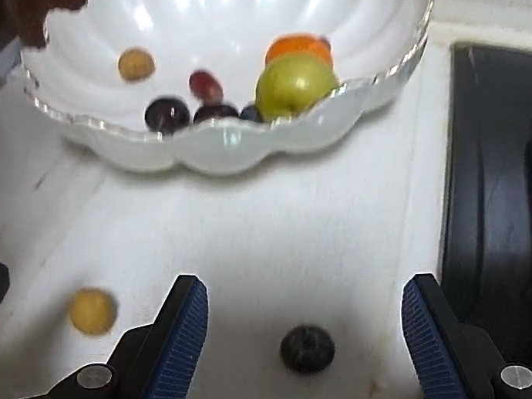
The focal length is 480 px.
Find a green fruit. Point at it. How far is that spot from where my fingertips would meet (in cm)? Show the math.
Where the fingertips would meet: pixel (307, 287), depth ≈ 12.9 cm
Green fruit: pixel (295, 80), depth ≈ 25.4 cm
Ahead = object depth - fingertip depth = 25.4 - 12.9 = 12.5 cm
Right of the fingertips ≈ -0.5 cm
Down from the fingertips ≈ -7.7 cm
Total distance = √(ahead² + right² + down²) = √(12.5² + (-0.5)² + (-7.7)²) = 14.7 cm
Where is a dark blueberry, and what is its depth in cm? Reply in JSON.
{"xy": [308, 348], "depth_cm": 18.1}
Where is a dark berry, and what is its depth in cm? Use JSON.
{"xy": [205, 87], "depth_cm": 31.5}
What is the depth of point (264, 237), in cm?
24.4
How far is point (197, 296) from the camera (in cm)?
10.8
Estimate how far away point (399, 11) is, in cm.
32.7
